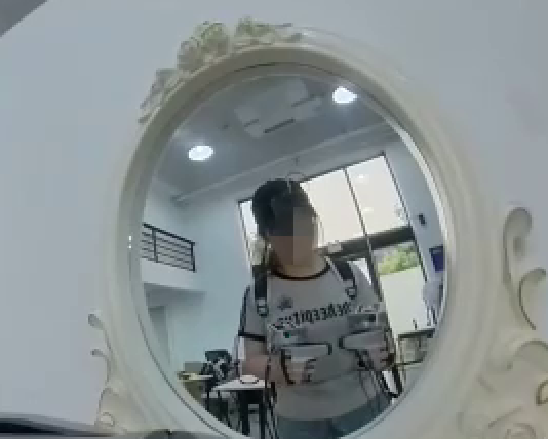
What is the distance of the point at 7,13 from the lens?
2837 mm

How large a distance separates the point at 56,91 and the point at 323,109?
0.763 meters

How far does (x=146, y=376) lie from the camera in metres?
0.377

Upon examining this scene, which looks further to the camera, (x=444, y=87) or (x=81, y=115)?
(x=81, y=115)

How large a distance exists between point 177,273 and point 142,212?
4.95 inches

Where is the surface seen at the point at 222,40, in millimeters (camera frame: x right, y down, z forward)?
(-68, -288, 472)

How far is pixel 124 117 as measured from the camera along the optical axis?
57.4 cm

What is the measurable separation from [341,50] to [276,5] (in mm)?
173

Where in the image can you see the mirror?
[310,284]

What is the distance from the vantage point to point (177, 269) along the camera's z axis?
1.590 ft

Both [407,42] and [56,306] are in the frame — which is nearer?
[407,42]

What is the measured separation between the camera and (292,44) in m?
0.440

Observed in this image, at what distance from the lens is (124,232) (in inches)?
18.62

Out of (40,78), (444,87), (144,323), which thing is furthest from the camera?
(40,78)

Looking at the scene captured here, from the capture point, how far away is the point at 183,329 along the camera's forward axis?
1.477ft

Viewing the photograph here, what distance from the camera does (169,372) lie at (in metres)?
0.407

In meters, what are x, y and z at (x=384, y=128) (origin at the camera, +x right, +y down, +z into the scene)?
(0.144, -0.117, 0.412)

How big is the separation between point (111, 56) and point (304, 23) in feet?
1.605
